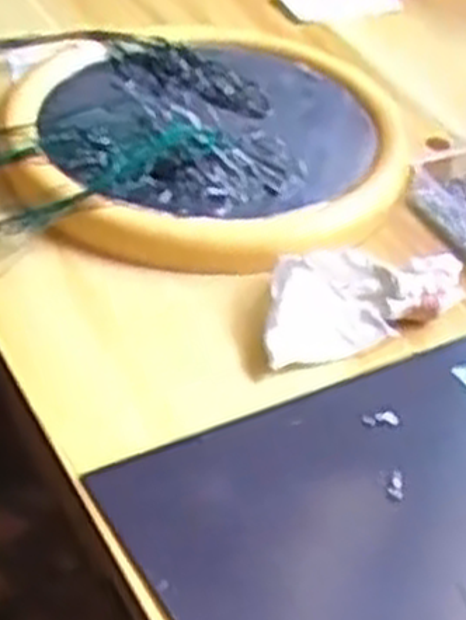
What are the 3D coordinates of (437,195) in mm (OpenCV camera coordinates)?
(92, -50, 513)

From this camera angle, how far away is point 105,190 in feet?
1.567

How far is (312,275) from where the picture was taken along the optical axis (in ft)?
1.424

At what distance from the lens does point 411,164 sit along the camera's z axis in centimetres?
51.4

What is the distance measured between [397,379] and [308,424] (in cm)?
4.5

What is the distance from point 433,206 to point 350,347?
112mm

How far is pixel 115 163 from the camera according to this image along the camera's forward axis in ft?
1.593

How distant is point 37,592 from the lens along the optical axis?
1.285 meters

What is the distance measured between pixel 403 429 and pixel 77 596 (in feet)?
3.217

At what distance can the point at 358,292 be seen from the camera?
1.408 ft

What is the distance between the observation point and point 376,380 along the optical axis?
41.7 centimetres

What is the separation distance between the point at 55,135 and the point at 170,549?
220 mm

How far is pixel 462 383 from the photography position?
42.0 cm

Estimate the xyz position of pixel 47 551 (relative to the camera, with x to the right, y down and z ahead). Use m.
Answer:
(-0.222, 0.287, 1.292)

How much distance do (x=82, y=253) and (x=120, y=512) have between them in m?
0.137

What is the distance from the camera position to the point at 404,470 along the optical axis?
0.379 metres

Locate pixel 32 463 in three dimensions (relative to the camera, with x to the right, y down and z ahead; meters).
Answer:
(-0.254, 0.194, 1.393)
